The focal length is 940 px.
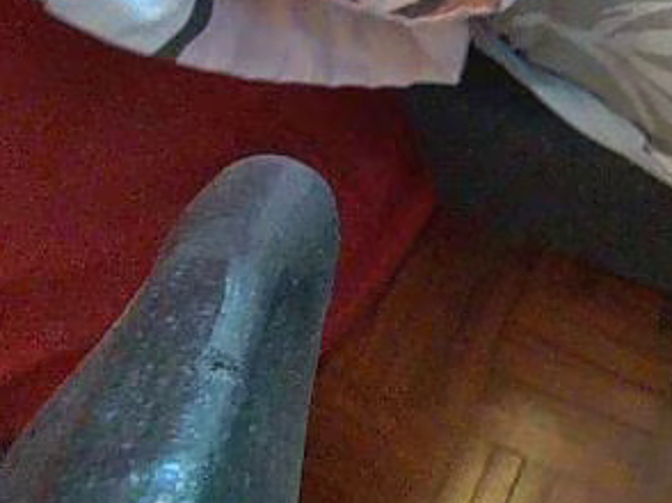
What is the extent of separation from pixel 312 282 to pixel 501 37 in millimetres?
387

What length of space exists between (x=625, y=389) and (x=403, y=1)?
15.99 inches

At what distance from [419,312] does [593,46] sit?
14.04 inches

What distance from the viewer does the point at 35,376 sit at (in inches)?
21.12

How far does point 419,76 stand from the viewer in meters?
0.44

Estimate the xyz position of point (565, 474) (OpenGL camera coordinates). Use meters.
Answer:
(0.162, -0.158, -0.655)

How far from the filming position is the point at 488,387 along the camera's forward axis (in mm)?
694

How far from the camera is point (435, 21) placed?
35.6 cm

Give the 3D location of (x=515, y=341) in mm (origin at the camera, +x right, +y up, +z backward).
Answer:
(135, -68, -700)

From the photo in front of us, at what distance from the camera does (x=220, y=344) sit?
0.222 feet

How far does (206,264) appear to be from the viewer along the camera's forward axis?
0.253 feet

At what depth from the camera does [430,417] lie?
0.70 m

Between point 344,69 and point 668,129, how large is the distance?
16.1 cm

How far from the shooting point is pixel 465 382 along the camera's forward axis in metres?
0.70

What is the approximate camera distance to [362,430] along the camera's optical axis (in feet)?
2.33

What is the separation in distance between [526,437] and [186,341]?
63.6 centimetres

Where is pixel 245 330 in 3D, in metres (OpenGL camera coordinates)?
(-0.006, -0.006, -0.070)

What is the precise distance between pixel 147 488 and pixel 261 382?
0.01 meters
